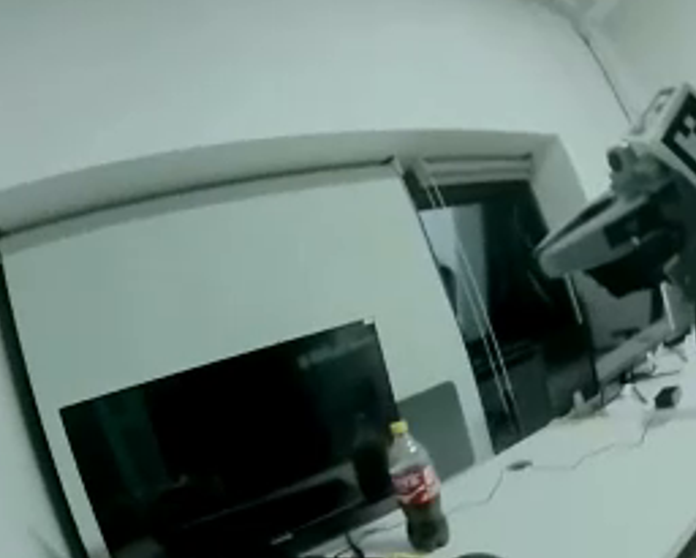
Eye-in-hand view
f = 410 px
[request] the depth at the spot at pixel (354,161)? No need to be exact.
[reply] The camera is 140 centimetres from the spot at pixel (354,161).
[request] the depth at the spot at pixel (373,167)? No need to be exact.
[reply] The camera is 144 centimetres from the spot at pixel (373,167).
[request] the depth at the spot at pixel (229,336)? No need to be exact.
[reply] The camera is 103 centimetres from the spot at pixel (229,336).
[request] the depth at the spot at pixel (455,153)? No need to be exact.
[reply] The camera is 163 centimetres from the spot at pixel (455,153).
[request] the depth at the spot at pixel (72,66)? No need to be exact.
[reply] The camera is 94 centimetres from the spot at pixel (72,66).
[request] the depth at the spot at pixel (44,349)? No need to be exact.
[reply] The camera is 82 centimetres from the spot at pixel (44,349).
